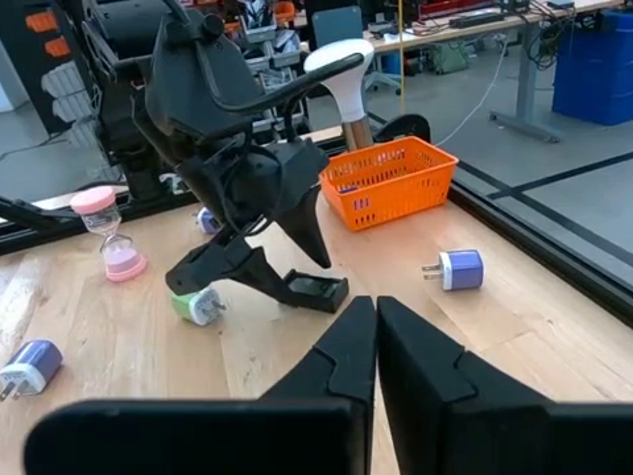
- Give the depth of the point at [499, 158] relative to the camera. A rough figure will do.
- 2.5 m
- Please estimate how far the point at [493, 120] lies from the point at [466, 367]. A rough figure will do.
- 3.4 m
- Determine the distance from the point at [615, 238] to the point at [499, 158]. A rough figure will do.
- 0.9 m
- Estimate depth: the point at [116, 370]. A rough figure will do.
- 0.4 m
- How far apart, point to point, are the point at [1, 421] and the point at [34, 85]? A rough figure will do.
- 4.6 m
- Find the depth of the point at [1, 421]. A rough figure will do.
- 0.3 m
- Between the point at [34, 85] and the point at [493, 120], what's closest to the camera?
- the point at [493, 120]
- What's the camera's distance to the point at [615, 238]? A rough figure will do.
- 1.7 m
